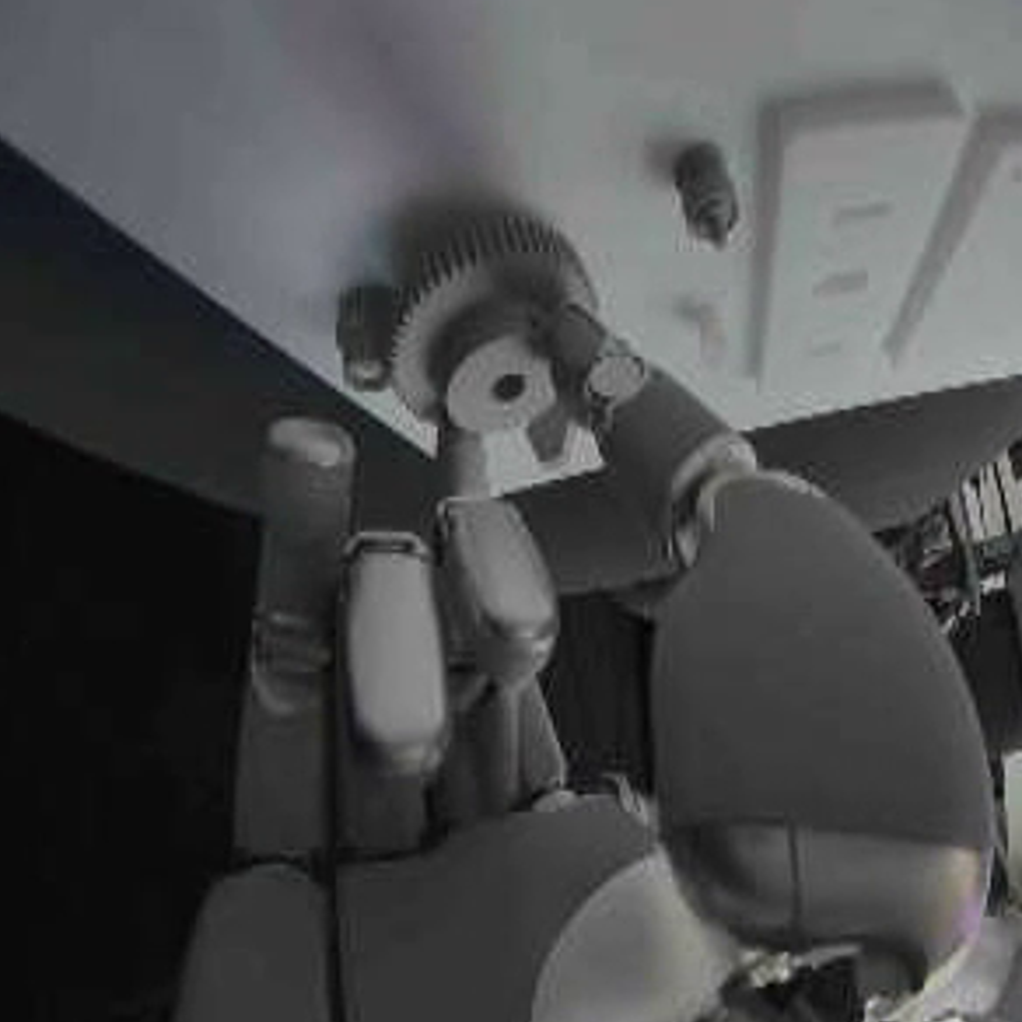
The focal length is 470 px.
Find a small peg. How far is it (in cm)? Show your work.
Position in the image: (701, 183)
Opposite edges: (691, 146), (724, 246)
Size in pixels = sqrt((724 - 691)^2 + (246 - 146)^2) = 105 px
Physical size ≈ 2.3 cm
Depth = focal length * physical size / size in pixels = 470 * 2.3 / 105 = 10.3 cm
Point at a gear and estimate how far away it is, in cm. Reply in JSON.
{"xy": [488, 320], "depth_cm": 12.1}
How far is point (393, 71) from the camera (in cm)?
7.4
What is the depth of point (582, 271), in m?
0.126
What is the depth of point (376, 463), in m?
0.248
